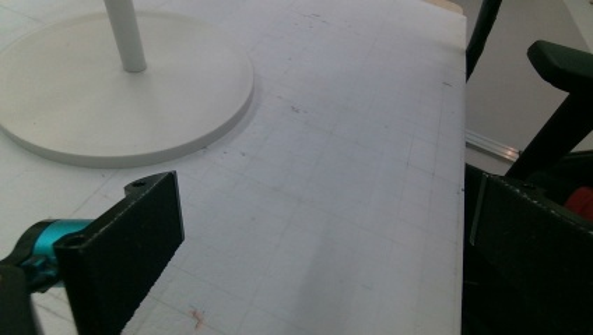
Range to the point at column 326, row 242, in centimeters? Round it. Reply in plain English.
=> The point at column 326, row 242 lies at roughly 21 cm from the camera.
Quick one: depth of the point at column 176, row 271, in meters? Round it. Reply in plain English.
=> Along the camera's viewing axis, the point at column 176, row 271 is 0.18 m out.
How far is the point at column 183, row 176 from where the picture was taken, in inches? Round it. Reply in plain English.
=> From the viewpoint of this photo, the point at column 183, row 176 is 9 in away.
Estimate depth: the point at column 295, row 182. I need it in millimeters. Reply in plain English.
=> The point at column 295, row 182 lies at roughly 233 mm from the camera.
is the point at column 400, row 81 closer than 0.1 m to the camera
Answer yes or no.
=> no
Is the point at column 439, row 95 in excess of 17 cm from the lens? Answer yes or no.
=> yes
